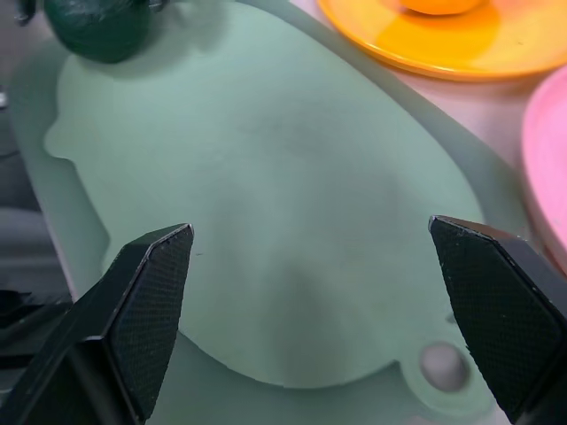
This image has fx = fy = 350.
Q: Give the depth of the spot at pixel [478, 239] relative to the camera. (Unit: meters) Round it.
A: approximately 0.08 m
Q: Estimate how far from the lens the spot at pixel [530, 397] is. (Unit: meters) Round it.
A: approximately 0.06 m
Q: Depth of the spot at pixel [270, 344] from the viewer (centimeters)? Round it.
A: approximately 14 cm
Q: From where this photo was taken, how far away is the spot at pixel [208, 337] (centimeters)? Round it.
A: approximately 14 cm
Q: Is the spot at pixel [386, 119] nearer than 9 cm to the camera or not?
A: nope
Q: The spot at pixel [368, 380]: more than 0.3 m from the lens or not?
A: nope
